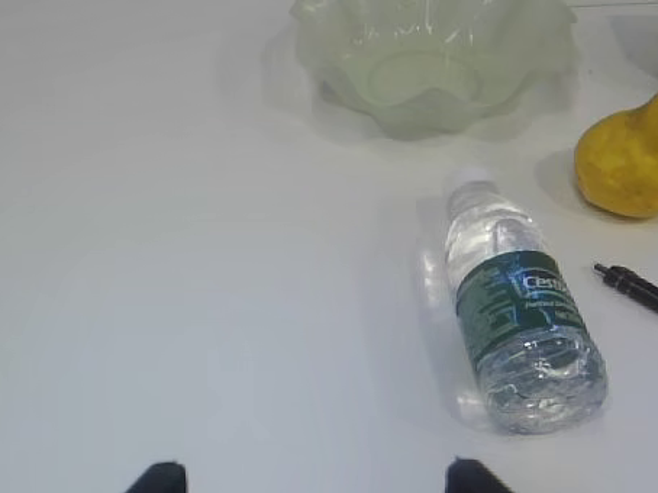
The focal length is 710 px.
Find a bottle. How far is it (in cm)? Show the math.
Position in the image: (536, 361)
Endpoints: (461, 325), (560, 277)
Apparent size = sqrt((560 - 461)**2 + (325 - 277)**2) = 110 px
Actual size ~ 5.7 cm
Distance = focal length * actual size / apparent size = 710 * 5.7 / 110 = 36.8 cm
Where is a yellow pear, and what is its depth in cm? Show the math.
Position in the image: (636, 158)
Endpoints: (627, 215), (644, 104)
Apparent size = sqrt((644 - 627)**2 + (215 - 104)**2) = 112 px
Actual size ~ 6.8 cm
Distance = focal length * actual size / apparent size = 710 * 6.8 / 112 = 43.1 cm
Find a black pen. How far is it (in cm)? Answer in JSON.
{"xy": [650, 296], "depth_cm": 43.2}
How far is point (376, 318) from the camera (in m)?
0.436
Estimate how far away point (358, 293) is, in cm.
44.9
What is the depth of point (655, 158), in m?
0.443
